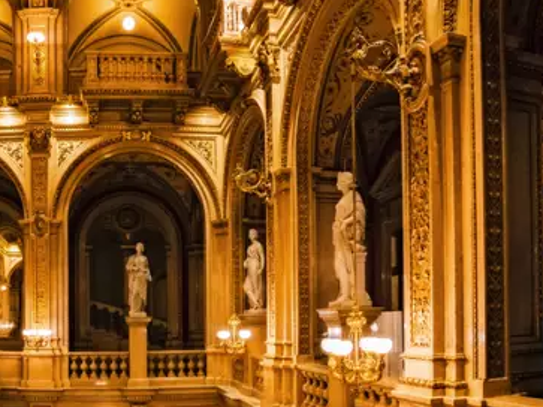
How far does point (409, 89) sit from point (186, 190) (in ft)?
56.7

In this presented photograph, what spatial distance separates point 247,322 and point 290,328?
130 inches

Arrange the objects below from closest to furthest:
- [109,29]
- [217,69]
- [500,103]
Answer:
[500,103] → [217,69] → [109,29]

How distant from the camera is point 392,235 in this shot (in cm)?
1924

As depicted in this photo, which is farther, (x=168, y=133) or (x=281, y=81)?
(x=168, y=133)

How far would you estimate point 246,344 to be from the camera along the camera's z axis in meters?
16.4

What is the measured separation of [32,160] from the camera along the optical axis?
18792mm

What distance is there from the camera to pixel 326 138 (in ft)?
40.1

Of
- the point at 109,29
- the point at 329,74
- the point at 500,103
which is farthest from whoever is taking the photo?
the point at 109,29

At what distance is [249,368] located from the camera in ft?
52.3

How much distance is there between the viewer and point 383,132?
17.6 m

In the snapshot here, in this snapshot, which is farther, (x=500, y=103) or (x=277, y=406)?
(x=277, y=406)

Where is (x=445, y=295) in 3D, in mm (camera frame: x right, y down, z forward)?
(1393, 758, 7905)

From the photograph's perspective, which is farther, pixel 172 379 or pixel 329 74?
pixel 172 379

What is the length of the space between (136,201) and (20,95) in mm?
7596

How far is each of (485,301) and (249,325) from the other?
28.3ft

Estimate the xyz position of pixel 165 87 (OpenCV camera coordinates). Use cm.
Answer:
(-218, -240, 1884)

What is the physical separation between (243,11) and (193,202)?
38.1 ft

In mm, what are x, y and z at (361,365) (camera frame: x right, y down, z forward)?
(831, 1548, 9006)

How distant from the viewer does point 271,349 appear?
42.7 feet

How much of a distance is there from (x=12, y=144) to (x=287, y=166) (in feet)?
28.2

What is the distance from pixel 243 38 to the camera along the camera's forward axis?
13.8 m

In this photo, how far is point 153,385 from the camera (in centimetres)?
1827
